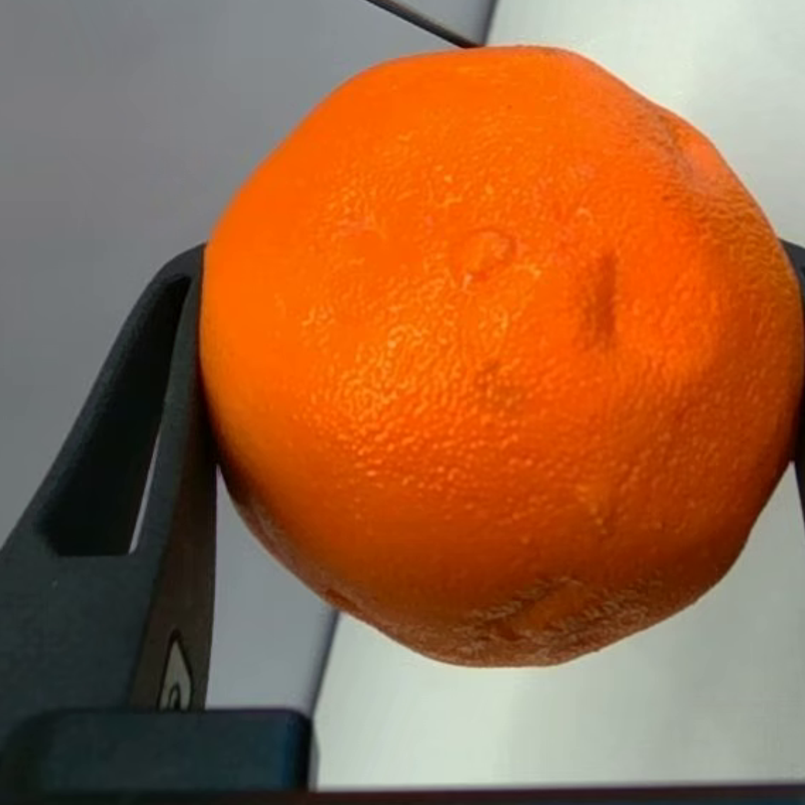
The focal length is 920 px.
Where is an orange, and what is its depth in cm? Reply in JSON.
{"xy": [507, 326], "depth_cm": 7.8}
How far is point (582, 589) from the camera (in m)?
0.083
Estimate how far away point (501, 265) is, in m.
0.080
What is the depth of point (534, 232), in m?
0.082
